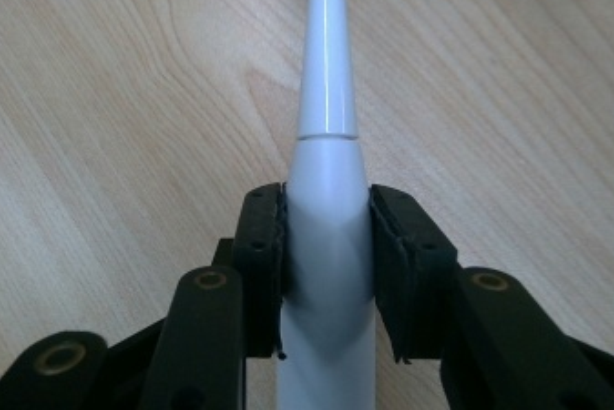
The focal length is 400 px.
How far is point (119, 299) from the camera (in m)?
0.13
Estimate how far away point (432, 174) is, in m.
0.12
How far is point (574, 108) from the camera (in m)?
0.12
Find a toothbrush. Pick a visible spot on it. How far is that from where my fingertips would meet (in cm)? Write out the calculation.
Where the fingertips would meet: pixel (322, 214), depth ≈ 11.2 cm
Toothbrush: pixel (327, 312), depth ≈ 8.8 cm
Forward = object depth − fingertip depth = 8.8 − 11.2 = -2.4 cm
Right of the fingertips ≈ -0.1 cm
Down from the fingertips ≈ 2.0 cm
Total distance = √(forward² + right² + down²) = √((-2.4)² + (-0.1)² + 2.0²) = 3.1 cm
